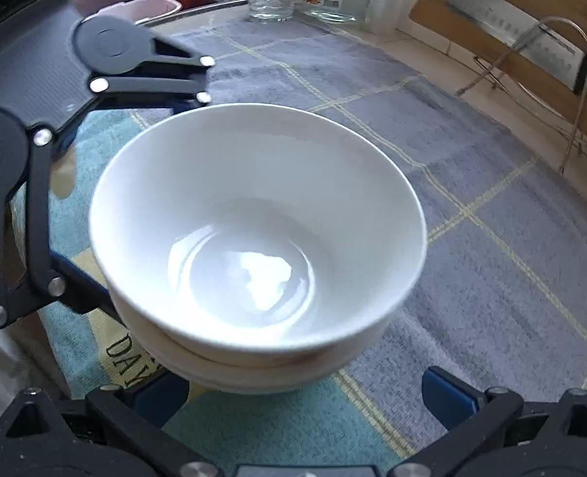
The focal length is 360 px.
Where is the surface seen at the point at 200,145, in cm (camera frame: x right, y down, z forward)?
(-3.4, -3.5, 12.9)

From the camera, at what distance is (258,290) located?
0.137 metres

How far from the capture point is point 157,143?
118mm

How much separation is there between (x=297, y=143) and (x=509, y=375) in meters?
0.167

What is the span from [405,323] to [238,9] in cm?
55.0

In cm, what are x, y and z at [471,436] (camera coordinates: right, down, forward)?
(3.7, 4.0, 6.0)

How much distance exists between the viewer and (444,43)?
17.79 inches

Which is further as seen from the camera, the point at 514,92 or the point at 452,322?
the point at 514,92

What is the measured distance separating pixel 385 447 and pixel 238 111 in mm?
161

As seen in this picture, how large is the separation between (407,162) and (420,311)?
0.425 ft

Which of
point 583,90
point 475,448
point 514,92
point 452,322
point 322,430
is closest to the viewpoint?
point 475,448

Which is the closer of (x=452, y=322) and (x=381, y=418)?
(x=381, y=418)

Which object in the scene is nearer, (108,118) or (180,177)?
(180,177)

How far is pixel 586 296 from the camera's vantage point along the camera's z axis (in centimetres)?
20.9

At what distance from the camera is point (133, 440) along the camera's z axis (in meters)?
0.060

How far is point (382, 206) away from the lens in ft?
0.420

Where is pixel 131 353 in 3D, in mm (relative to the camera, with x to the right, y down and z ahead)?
(-83, 56, 164)

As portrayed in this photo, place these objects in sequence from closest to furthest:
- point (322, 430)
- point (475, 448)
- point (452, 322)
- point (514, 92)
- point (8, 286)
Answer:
1. point (475, 448)
2. point (8, 286)
3. point (322, 430)
4. point (452, 322)
5. point (514, 92)

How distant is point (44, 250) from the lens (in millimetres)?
117

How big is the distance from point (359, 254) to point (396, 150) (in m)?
0.174

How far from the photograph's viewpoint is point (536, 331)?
18.9 centimetres

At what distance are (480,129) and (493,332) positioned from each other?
22.7 cm

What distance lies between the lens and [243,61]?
0.360 m
